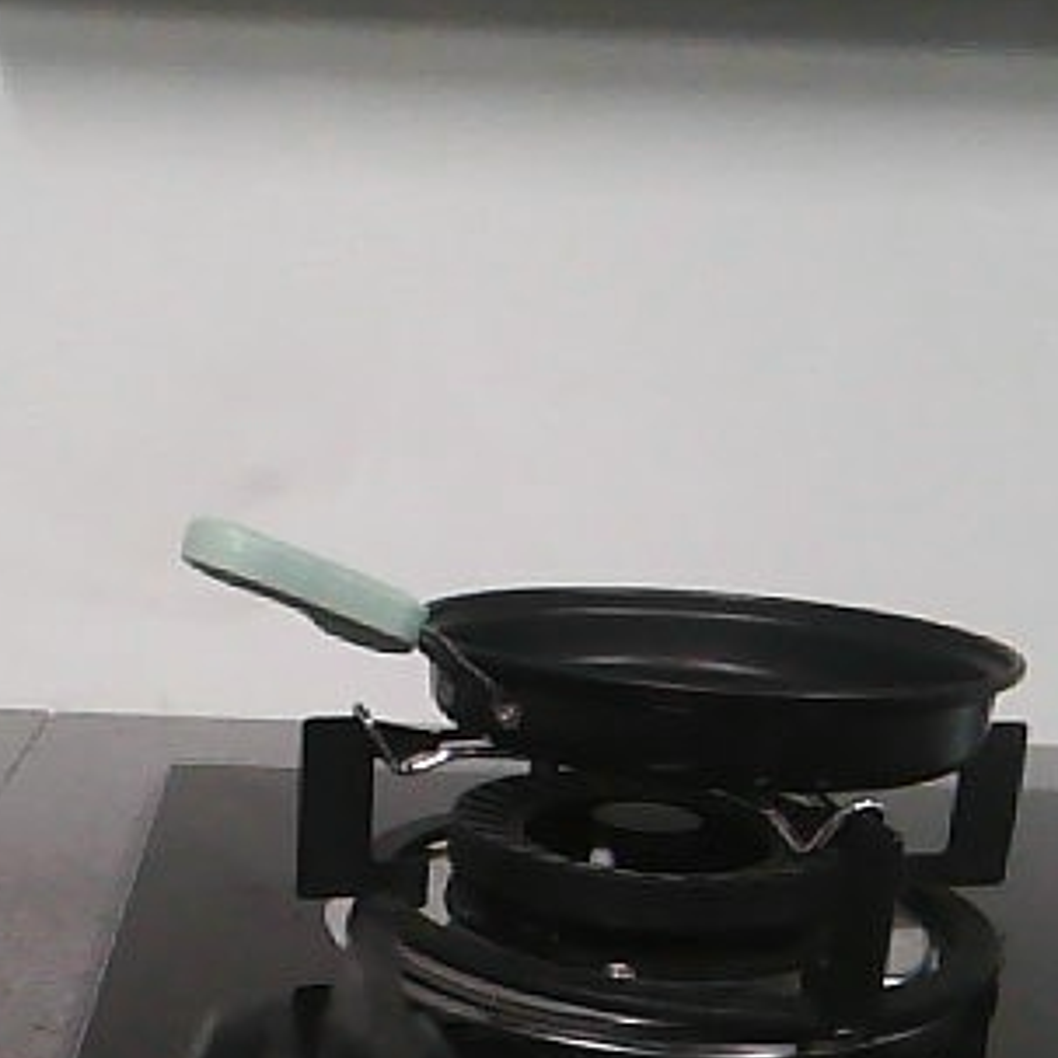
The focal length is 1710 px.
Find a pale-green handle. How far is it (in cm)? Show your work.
Location: (298, 581)
Endpoints: (183, 535), (421, 635)
Span in pixels = sqrt((421 - 183)^2 + (635 - 535)^2) = 258 px
Physical span: about 6.5 cm
Distance = focal length * physical span / span in pixels = 1710 * 6.5 / 258 = 43.1 cm
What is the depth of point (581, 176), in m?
0.688
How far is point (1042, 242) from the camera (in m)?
0.698
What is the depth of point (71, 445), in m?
0.714
